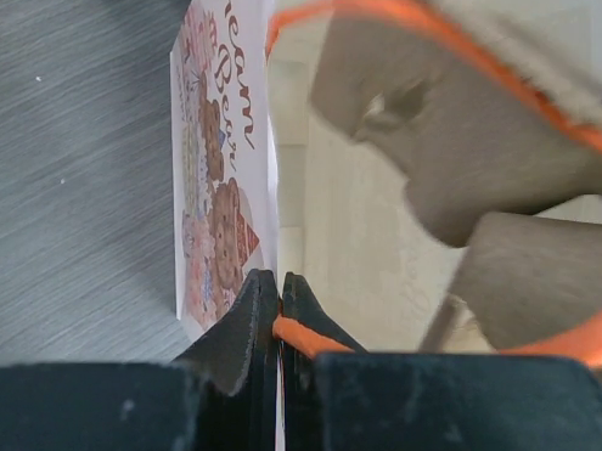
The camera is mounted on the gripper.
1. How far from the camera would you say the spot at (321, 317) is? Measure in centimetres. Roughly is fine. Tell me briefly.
The range from the camera to the spot at (321, 317) is 10 centimetres.
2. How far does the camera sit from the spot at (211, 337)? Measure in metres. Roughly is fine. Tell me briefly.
The spot at (211, 337) lies at roughly 0.09 metres from the camera.
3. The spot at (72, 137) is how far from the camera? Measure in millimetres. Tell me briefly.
The spot at (72, 137) has a depth from the camera of 340 millimetres.
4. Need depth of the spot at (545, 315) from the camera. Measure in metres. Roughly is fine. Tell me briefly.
In this image, the depth of the spot at (545, 315) is roughly 0.08 metres.
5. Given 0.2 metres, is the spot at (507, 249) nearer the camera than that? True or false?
true
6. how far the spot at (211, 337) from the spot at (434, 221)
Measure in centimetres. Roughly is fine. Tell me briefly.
Going straight from the spot at (211, 337) to the spot at (434, 221) covers 6 centimetres.
